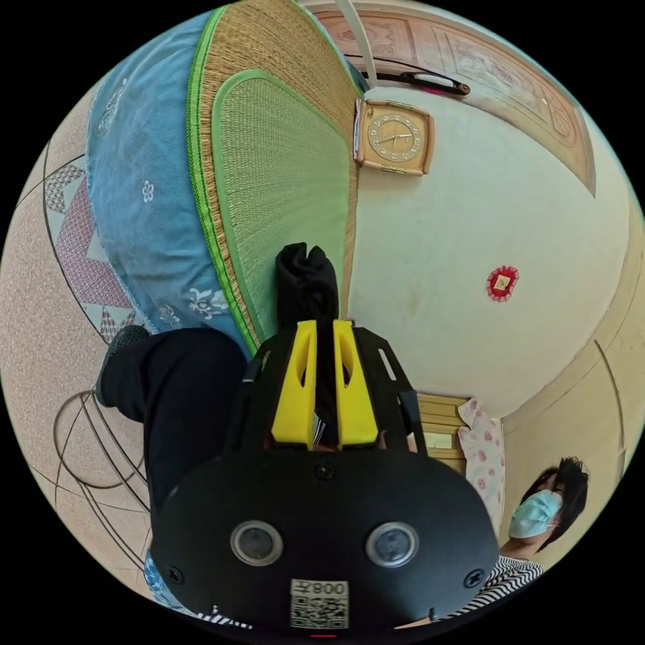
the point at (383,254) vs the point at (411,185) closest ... point at (411,185)
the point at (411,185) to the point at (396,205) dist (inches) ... 7.3
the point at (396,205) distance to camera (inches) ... 42.9
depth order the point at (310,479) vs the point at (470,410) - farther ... point at (470,410)
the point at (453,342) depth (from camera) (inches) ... 66.8
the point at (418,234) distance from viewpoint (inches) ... 46.0
